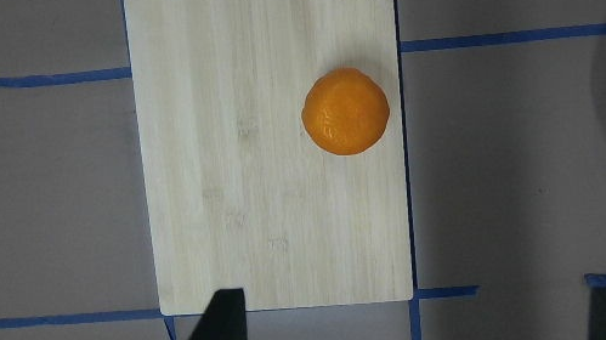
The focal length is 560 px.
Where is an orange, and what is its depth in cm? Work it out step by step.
Position in the image: (345, 112)
Edges: (310, 89), (382, 137)
Size in the image = √((382 − 310)² + (137 − 89)²) = 87 px
Physical size ≈ 7.1 cm
Distance from the camera = focal length × physical size / size in the image = 560 × 7.1 / 87 = 45.7 cm
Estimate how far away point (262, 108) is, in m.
0.517
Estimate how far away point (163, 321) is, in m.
0.550
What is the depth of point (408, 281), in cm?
53.6
